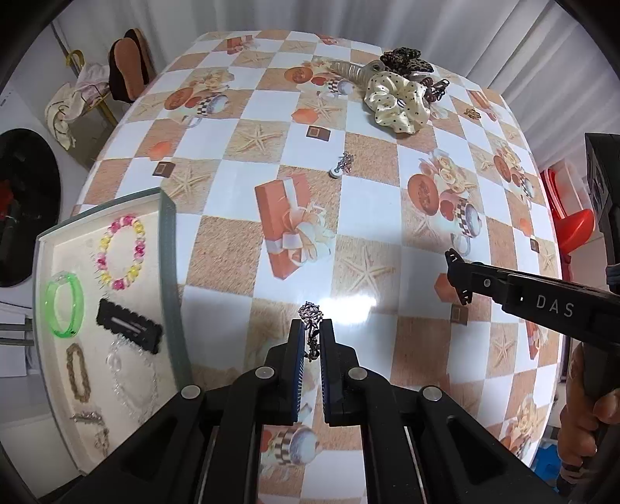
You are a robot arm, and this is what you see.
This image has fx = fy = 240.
In this image, the depth of point x=307, y=373 is roughly 18 cm.
Seen from the camera, point x=469, y=353 lies at a depth of 20 cm.
Point x=305, y=423 and point x=230, y=320 sit about 11 cm from each other.
The distance between the lens and point x=230, y=320 is 19 cm.
Measured from the camera, point x=310, y=373 is 18 cm away.
Of point x=305, y=423 and point x=249, y=158, the camera is closer to point x=305, y=423.
